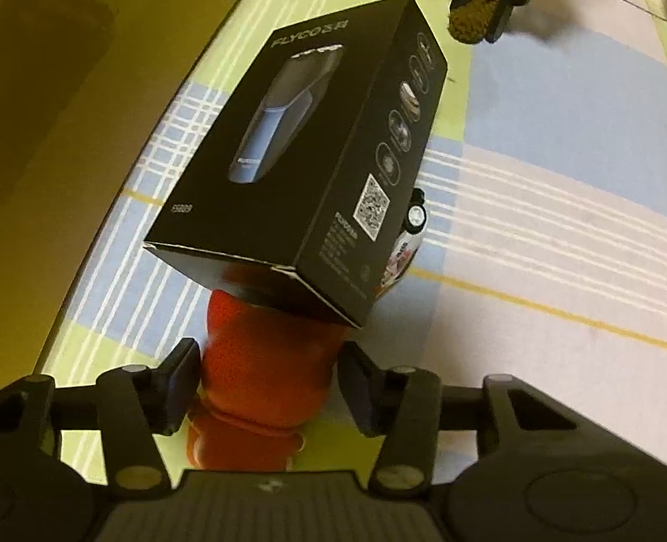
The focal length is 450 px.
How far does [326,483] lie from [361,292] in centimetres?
8.1

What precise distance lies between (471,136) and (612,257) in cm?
9.9

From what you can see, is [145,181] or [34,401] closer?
[34,401]

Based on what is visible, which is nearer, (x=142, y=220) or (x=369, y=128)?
(x=369, y=128)

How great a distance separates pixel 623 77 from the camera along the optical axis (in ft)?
0.798

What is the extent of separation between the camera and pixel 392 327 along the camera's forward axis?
0.186 m

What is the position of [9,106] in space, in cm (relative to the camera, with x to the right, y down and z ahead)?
(-10.3, -5.2, 10.9)

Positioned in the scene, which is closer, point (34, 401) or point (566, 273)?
point (34, 401)

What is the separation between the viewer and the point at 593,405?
6.87 inches

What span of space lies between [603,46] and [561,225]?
0.169 m

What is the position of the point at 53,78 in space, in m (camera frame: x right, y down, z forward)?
(-0.097, -0.068, 0.124)

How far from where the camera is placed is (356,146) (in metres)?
0.131

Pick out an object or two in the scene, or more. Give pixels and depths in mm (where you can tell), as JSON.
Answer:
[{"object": "black box", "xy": [312, 150], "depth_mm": 133}, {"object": "small bottle", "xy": [405, 245]}]

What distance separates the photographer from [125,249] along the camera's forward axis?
0.195 metres

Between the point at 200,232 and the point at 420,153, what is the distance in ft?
0.276

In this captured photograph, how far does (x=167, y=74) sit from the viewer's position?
0.670ft

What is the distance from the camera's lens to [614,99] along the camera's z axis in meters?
0.235

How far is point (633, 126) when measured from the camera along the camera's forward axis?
228 millimetres
